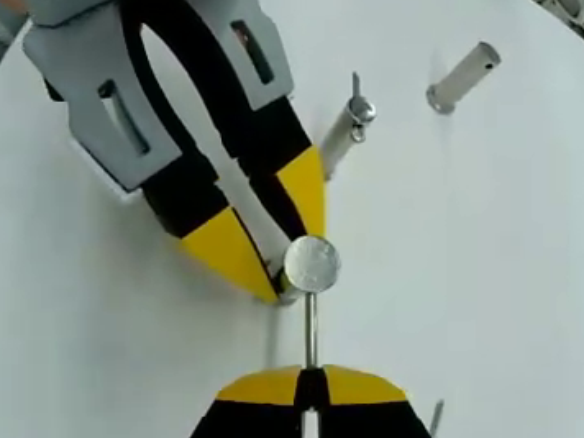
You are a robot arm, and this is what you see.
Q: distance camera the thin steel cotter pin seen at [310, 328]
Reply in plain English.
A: The thin steel cotter pin seen at [310, 328] is at a depth of 4.9 in.
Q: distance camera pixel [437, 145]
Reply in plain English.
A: Pixel [437, 145] is at a depth of 8.8 in.
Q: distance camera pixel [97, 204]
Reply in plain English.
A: Pixel [97, 204] is at a depth of 6.4 in.
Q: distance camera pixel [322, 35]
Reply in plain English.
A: Pixel [322, 35] is at a depth of 9.1 in.
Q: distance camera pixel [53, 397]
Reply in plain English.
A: Pixel [53, 397] is at a depth of 5.1 in.
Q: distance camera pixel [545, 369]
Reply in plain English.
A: Pixel [545, 369] is at a depth of 7.8 in.
